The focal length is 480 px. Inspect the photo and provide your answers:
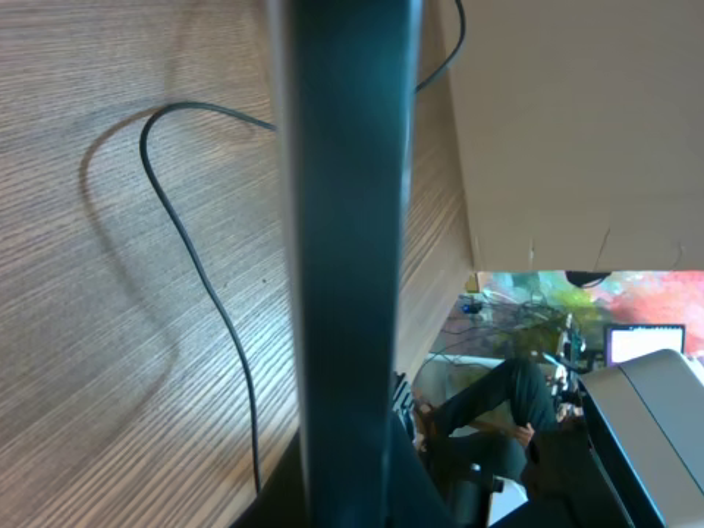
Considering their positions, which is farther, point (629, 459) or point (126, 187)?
point (126, 187)

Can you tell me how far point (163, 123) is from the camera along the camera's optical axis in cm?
32.0

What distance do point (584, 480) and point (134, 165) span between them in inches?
11.58

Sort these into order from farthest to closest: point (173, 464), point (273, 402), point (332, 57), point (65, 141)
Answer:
point (273, 402) → point (173, 464) → point (65, 141) → point (332, 57)

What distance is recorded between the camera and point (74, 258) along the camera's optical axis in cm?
27.1

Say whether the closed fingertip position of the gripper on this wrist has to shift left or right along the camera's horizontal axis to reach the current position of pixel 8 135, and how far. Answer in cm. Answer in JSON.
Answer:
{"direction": "left", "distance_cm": 17.5}

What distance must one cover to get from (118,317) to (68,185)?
84 millimetres

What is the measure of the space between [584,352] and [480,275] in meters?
0.63

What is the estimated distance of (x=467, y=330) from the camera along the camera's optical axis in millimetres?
2402

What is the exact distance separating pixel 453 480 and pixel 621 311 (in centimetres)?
211.9

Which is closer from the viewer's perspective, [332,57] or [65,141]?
[332,57]

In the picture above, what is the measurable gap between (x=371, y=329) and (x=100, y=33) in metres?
0.31

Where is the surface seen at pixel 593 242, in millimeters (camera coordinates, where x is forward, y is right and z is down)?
(806, 411, -36)

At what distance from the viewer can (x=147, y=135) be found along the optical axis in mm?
311

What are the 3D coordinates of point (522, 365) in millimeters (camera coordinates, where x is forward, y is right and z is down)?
(1900, 686, 409)

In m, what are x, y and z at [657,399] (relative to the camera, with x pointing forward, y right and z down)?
(0.105, 0.068, 0.030)

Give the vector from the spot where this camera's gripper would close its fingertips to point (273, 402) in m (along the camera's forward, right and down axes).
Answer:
(0.332, -0.070, 0.091)

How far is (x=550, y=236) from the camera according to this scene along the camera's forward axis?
0.84 meters

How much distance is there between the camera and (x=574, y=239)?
82.1cm

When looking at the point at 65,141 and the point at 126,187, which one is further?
the point at 126,187

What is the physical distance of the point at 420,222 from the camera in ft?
2.32

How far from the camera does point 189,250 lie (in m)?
0.34

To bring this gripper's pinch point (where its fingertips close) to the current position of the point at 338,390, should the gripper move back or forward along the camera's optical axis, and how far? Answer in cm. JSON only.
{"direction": "back", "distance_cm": 4.2}

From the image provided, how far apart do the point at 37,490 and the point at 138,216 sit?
0.17 meters

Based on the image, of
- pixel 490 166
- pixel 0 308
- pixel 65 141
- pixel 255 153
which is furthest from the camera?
pixel 490 166

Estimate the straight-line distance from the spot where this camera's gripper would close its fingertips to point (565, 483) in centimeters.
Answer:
9.9

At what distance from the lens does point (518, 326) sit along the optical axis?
2384 mm
